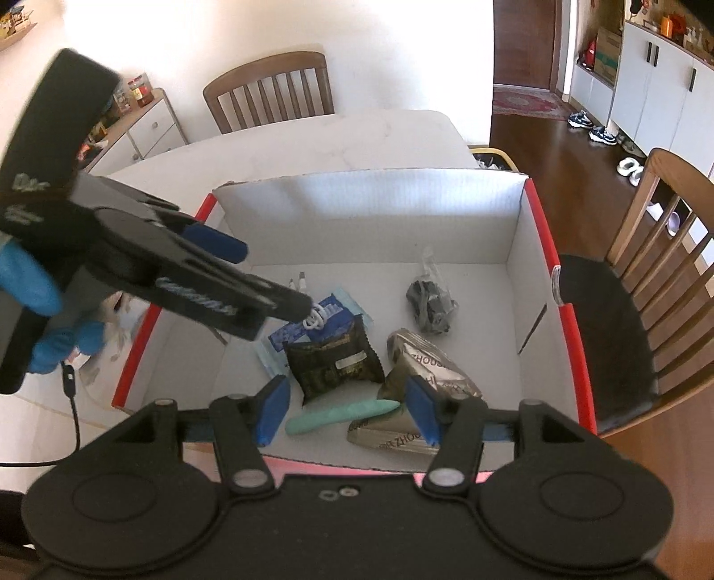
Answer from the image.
> Pixel (x=142, y=148) or pixel (x=342, y=19): which one is nearer the camera?
pixel (x=342, y=19)
> what is distance of pixel (x=461, y=114) to the camera
In cm, please.
106.9
> between pixel (x=538, y=85) and pixel (x=570, y=432) which is further from camera
pixel (x=538, y=85)
> What distance separates pixel (x=430, y=251) from the camera in cm?
29.9
> In this image, is pixel (x=467, y=194) over 51 cm away from the camera? Return a boolean.
False
> How far are pixel (x=467, y=194) and pixel (x=430, y=251) from each other in cm?
7.1
